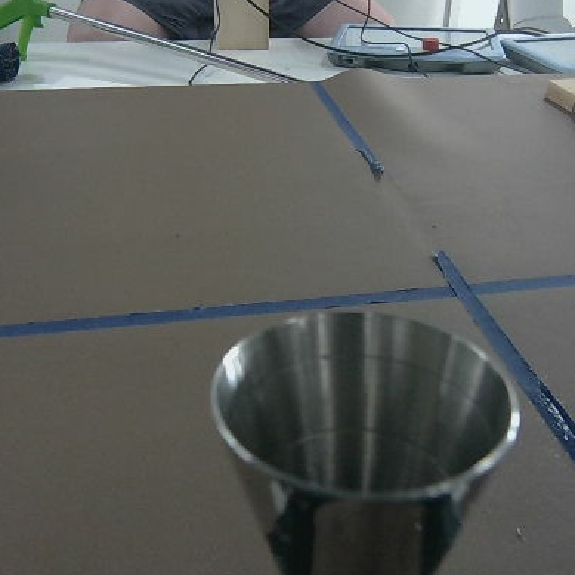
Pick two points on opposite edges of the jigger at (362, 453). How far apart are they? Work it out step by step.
True span: about 6.3 cm
Opposite edges: (231, 453), (504, 453)
Span in the image = 504 - 231 = 273 px
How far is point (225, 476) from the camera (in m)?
0.244
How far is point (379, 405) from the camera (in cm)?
18.7
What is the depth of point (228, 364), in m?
0.175
